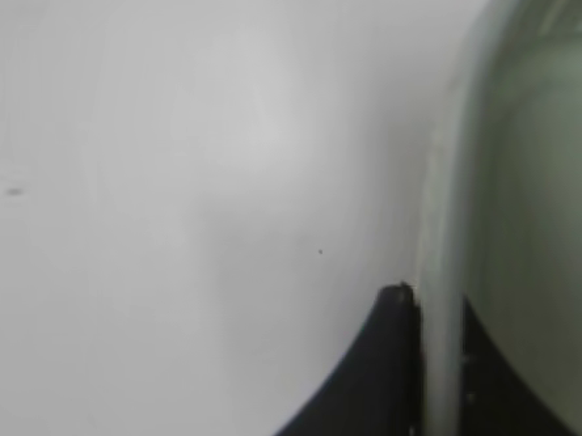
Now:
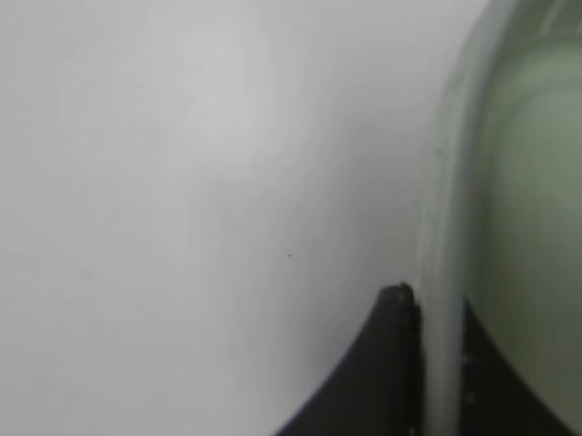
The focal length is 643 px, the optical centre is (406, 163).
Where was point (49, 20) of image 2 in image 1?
[189, 270]
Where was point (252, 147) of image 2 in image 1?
hidden
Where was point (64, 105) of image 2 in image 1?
[204, 363]
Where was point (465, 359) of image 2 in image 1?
on the gripper
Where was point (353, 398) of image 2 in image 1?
on the gripper
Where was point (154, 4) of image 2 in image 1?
[302, 243]
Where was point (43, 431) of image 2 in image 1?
out of view
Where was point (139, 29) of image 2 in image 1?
[286, 272]
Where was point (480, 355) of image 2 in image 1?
on the gripper
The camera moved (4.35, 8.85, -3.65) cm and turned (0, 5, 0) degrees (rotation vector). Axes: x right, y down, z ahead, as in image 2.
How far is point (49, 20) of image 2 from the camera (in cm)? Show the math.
In image 1: (189, 270)
Lens distortion: small
Without the rotation = (189, 270) rotated by (0, -5, 0) degrees = (124, 274)
Shift in y = 274 - 20 = 254 px
Pixels from centre = 274 - 163 = 111 px
Depth = (focal length · move down - pixels from centre · move ahead) / shift = (643 · 8.85 - 111 · (-3.65)) / 254 = (5690.55 - (-405.15)) / 254 = 6095.7 / 254 = 24.0 cm
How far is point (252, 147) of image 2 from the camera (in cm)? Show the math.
In image 1: hidden, so can't triangulate
Estimated depth ≈ 26.4 cm
